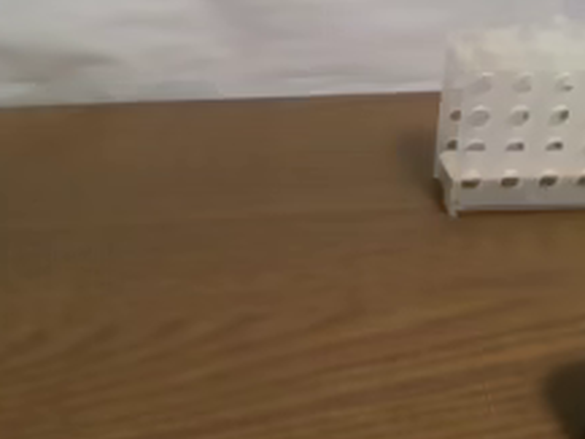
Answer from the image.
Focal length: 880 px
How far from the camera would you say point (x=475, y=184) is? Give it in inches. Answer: 19.4in
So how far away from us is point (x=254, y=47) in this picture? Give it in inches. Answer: 24.4in
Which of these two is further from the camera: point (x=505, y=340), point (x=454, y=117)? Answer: point (x=454, y=117)
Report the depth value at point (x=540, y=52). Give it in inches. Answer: 18.6in
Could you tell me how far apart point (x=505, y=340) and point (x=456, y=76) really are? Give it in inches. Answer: 5.8in
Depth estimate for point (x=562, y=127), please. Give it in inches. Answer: 18.8in
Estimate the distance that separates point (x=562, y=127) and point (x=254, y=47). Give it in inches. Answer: 9.3in
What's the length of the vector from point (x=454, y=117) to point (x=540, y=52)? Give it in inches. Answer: 2.3in
